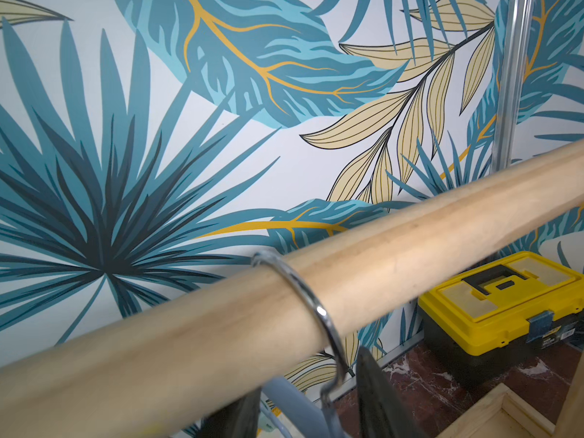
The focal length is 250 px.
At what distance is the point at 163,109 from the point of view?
1.144ft

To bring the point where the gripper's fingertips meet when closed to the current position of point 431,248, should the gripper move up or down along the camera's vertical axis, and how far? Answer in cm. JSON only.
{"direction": "up", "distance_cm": 4.1}

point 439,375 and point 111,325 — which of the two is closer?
point 111,325

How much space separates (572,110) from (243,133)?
2.317 ft

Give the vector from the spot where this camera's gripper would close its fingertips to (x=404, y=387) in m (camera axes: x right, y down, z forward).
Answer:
(0.267, 0.329, 0.478)

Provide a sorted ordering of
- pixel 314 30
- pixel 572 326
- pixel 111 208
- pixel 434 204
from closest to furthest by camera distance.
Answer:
pixel 434 204, pixel 111 208, pixel 314 30, pixel 572 326

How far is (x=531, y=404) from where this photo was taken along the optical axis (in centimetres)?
48.6

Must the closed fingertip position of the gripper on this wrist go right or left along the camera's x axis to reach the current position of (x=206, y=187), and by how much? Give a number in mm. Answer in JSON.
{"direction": "left", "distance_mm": 140}

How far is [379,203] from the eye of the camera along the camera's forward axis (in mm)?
545

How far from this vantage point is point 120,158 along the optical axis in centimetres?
34.4

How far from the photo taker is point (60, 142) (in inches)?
12.46

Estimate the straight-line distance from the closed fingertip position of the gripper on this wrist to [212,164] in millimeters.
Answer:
348

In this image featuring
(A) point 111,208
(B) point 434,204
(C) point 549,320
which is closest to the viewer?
(B) point 434,204

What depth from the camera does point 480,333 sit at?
46.9cm

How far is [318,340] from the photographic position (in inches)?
2.71

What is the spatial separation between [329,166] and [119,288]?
39.1 centimetres

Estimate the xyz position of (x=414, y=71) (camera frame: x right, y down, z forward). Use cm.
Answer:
(25.6, -28.6, 49.1)

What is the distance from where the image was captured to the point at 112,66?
31.7 cm

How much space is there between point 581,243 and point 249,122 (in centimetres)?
79.9

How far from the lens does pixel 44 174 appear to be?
1.045 ft

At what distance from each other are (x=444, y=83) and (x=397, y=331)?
0.604 metres

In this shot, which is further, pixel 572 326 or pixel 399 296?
pixel 572 326

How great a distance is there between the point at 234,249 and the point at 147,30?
30.8 centimetres

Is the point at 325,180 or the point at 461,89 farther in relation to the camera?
the point at 461,89

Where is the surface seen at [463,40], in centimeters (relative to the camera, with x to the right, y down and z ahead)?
(37.8, -36.7, 51.3)

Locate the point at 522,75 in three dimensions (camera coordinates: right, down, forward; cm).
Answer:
(55.8, -32.5, 55.5)

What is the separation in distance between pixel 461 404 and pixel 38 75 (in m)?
0.878
